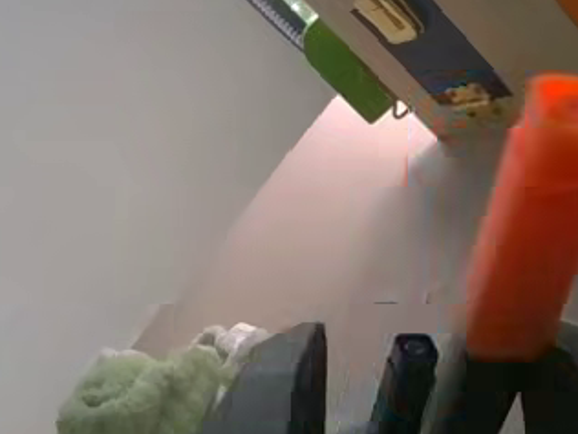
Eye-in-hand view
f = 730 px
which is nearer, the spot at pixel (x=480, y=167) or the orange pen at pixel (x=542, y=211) The orange pen at pixel (x=542, y=211)
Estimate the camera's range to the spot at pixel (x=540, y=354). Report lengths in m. Around 0.076 meters
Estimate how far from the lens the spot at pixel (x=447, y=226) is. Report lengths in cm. Around 33.1 centimeters
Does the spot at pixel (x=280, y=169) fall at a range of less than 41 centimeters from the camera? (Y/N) N
